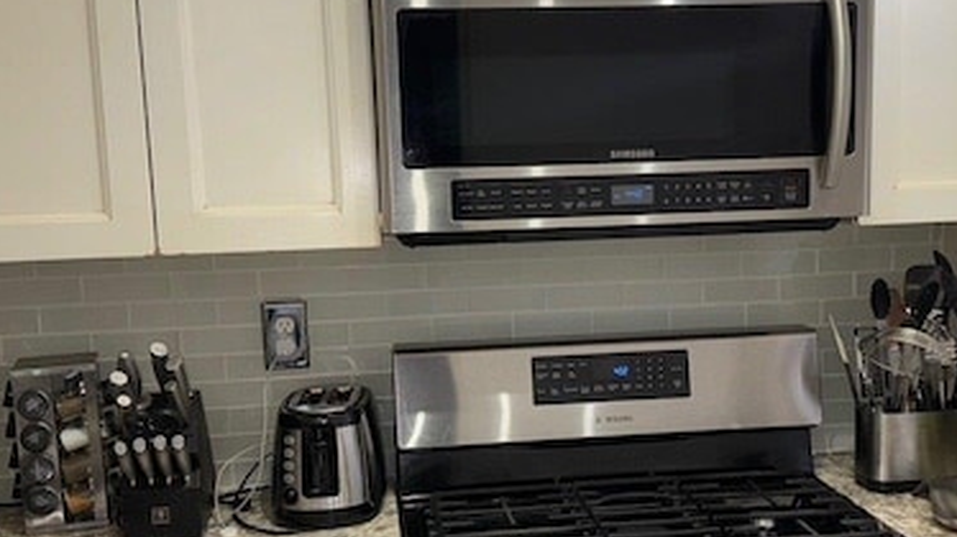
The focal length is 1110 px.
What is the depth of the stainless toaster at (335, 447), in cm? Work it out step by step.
Edges: (328, 382), (328, 529)
Physical size ≈ 23.2 cm
Size in the image = 529 − 382 = 147 px
Distance from the camera = focal length × physical size ÷ size in the image = 1110 × 23.2 ÷ 147 = 175.2 cm
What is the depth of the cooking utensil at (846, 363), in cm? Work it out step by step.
Edges: (834, 318), (863, 400)
Physical size ≈ 16.1 cm
Size in the image = √((863 − 834)² + (400 − 318)²) = 87 px
Distance from the camera = focal length × physical size ÷ size in the image = 1110 × 16.1 ÷ 87 = 205.4 cm
